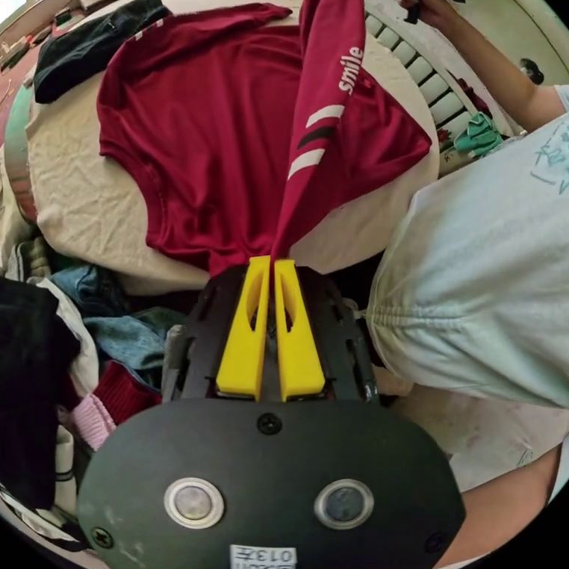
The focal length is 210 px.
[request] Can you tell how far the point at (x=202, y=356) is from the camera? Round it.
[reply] About 7 centimeters.
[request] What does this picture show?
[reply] A gripper with yellow fingers is at the edge of a dark red long-sleeved top spread on a pale surface, with other clothes piled nearby and a person at the right.
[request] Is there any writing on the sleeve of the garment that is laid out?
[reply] Yes, there is.
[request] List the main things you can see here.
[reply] Red top, piled clothes, yellow-fingered gripper, pale cloth surface, person
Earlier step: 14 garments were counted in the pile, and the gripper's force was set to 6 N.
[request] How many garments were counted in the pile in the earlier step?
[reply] The earlier step counted 14 garments in the pile.
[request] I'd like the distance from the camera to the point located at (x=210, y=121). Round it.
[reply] It's 26 centimeters away.
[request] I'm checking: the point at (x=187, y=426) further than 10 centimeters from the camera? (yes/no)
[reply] no
